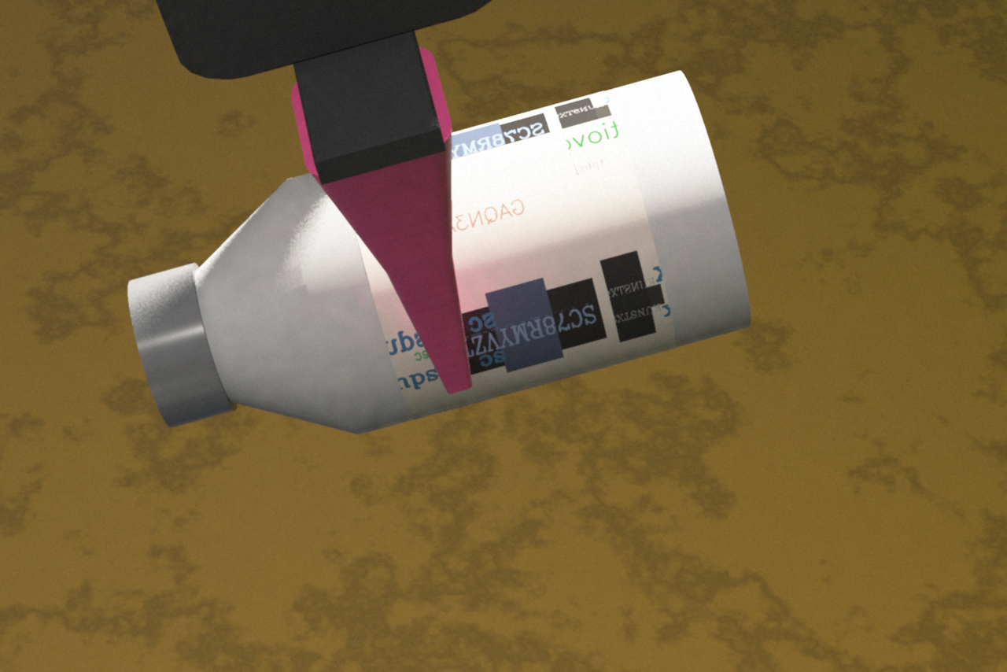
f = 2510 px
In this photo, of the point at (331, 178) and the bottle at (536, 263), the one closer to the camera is the point at (331, 178).
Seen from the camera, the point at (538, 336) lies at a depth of 47 cm.
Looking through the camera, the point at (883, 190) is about 227 cm away.
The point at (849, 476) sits 203 cm from the camera.
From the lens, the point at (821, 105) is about 235 cm away.
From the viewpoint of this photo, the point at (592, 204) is 46 cm away.
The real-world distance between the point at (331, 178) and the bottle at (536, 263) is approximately 8 cm.
